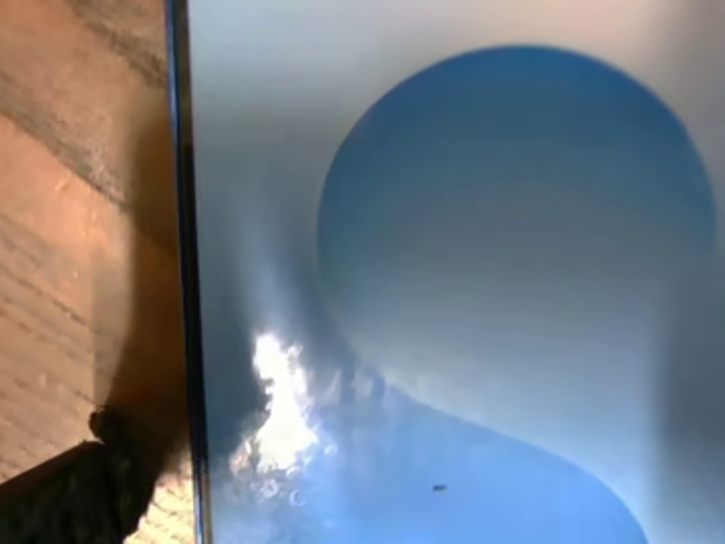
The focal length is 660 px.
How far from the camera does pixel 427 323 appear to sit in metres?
0.08

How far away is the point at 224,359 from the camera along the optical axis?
0.09 m

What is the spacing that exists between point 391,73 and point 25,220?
0.169 feet

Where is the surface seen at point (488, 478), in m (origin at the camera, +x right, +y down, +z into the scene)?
(0.017, 0.028, 0.088)

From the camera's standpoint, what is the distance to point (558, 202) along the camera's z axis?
7.1cm

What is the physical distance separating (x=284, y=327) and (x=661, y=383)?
4.8 centimetres

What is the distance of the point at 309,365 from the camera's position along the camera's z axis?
85 mm

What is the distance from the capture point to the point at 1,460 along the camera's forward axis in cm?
10.6

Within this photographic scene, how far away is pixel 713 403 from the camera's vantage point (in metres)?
0.08

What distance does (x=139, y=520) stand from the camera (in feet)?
0.36

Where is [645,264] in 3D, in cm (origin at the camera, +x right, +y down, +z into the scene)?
(3.3, -0.1, 7.3)

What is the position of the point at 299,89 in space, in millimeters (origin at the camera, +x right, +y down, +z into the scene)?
(-7, -20, 71)

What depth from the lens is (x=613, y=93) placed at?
6.6cm

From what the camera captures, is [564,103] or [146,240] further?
[146,240]

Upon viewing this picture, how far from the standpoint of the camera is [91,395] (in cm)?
9.9

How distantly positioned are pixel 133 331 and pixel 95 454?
19 millimetres

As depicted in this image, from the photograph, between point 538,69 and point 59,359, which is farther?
point 59,359

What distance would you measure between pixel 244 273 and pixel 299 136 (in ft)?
0.06

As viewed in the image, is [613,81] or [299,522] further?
[299,522]

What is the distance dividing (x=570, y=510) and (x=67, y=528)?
6.6 centimetres

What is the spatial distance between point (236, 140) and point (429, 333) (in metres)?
0.03
